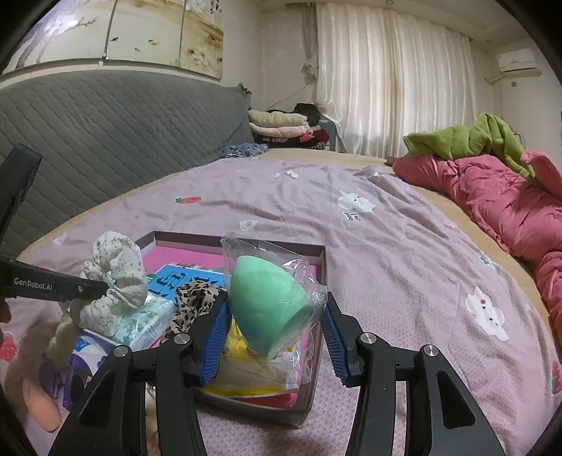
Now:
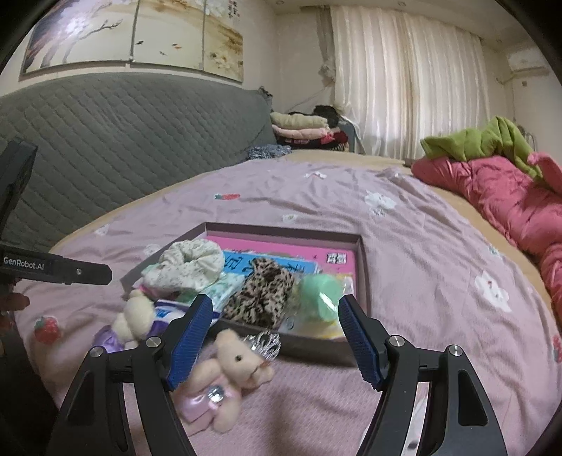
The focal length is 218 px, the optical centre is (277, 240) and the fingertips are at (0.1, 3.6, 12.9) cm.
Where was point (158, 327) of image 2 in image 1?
[74, 361]
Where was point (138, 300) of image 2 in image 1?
[66, 326]
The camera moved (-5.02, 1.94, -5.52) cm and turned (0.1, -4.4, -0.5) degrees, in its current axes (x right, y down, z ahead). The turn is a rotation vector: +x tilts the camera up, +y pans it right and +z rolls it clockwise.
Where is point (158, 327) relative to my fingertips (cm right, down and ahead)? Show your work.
Match in image 1: (74, 361)
Lens distortion: too large to triangulate
Depth by eye ≈ 16.2 cm
Right of the camera ≈ -10.6 cm
Down from the camera ≈ 7.8 cm
Offset = (right, down, depth) - fingertips = (-10.6, 7.8, 16.2) - (0.1, 3.6, 12.9) = (-10.7, 4.2, 3.3) cm
Between the fingers? no
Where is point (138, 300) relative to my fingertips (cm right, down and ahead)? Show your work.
Match in image 1: (66, 326)
Lens distortion: too large to triangulate
Depth by eye ≈ 19.8 cm
Right of the camera ≈ -15.4 cm
Down from the camera ≈ 6.7 cm
Offset = (right, down, depth) - fingertips = (-15.4, 6.7, 19.8) - (0.1, 3.6, 12.9) = (-15.5, 3.1, 6.9) cm
Between the fingers? no
